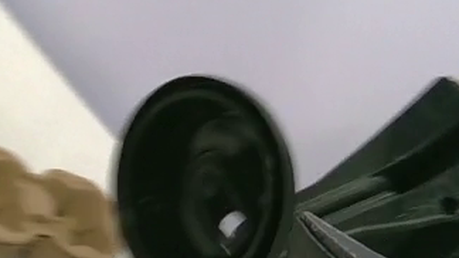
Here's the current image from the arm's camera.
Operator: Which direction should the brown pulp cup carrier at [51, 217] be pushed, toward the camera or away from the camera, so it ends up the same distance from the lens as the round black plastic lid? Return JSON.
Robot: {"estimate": "toward the camera"}
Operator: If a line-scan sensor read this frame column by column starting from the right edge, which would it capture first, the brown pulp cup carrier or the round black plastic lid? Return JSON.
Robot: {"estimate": "the round black plastic lid"}
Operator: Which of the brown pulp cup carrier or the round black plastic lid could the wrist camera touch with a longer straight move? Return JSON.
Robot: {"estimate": "the brown pulp cup carrier"}
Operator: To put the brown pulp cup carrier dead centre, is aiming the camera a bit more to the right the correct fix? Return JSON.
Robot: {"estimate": "no"}
